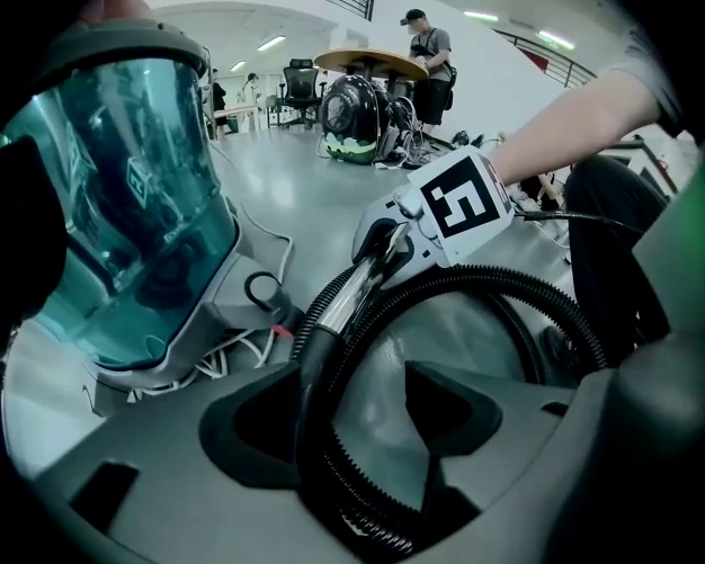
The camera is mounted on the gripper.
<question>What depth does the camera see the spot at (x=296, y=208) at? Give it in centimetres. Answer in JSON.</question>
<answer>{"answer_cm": 44.1}</answer>
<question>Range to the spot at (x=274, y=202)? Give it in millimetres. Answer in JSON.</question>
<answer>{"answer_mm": 460}</answer>
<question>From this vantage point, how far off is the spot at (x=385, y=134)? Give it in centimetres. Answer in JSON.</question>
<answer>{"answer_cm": 68.5}</answer>
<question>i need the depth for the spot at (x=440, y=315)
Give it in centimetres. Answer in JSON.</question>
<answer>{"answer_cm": 27.1}</answer>
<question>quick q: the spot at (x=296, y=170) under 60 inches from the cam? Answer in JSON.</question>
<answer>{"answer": true}</answer>
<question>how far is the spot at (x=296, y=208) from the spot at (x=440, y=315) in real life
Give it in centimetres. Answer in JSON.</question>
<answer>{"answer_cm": 44.0}</answer>
